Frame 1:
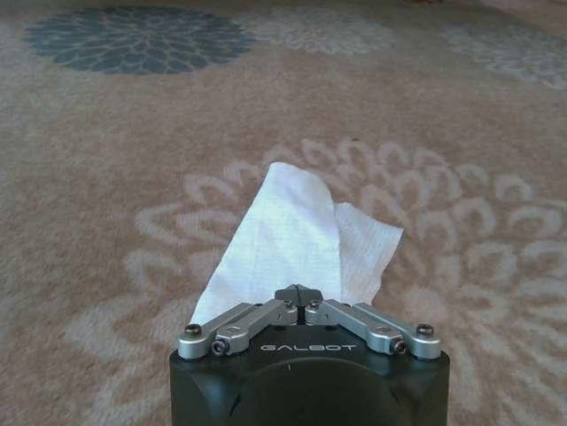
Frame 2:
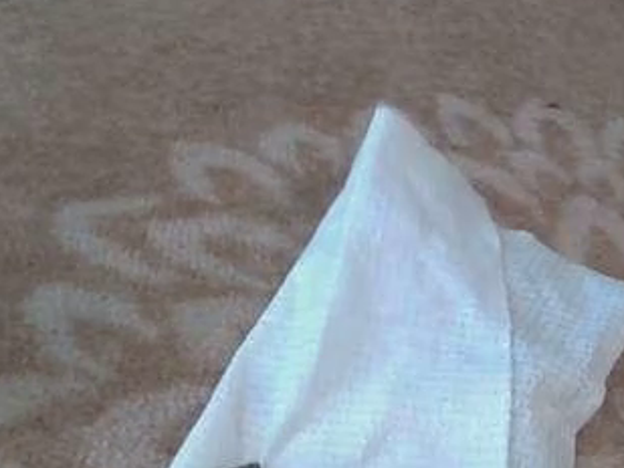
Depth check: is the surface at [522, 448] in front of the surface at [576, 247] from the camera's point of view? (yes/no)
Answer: yes
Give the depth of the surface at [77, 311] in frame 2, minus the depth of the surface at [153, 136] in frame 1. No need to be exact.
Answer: -0.11 metres
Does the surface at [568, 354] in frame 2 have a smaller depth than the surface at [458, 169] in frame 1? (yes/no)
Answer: yes
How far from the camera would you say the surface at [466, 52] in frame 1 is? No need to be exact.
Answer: 0.68 metres
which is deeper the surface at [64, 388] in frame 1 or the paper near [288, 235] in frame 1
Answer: the paper near [288, 235] in frame 1
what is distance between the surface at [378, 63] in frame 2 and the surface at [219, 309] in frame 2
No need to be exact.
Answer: 0.21 metres
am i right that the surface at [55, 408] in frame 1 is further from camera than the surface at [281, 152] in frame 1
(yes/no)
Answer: no
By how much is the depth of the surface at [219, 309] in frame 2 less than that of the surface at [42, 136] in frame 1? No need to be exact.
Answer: 0.09 metres
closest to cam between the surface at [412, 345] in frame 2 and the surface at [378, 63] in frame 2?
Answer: the surface at [412, 345] in frame 2
